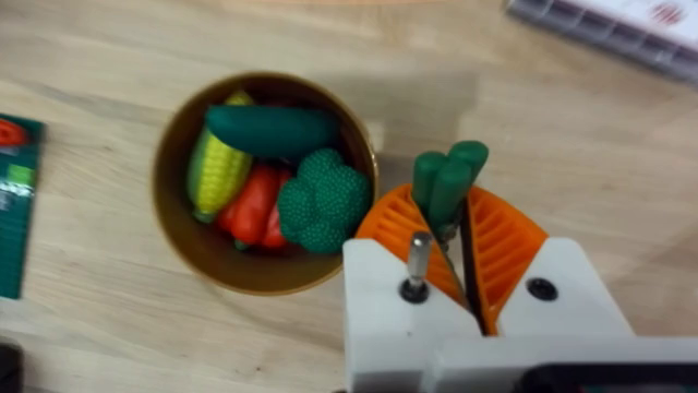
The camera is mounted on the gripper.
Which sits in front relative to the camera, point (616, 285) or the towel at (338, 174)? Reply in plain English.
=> I'd need a view that shows the towel, and this one doesn't.
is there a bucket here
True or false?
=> true
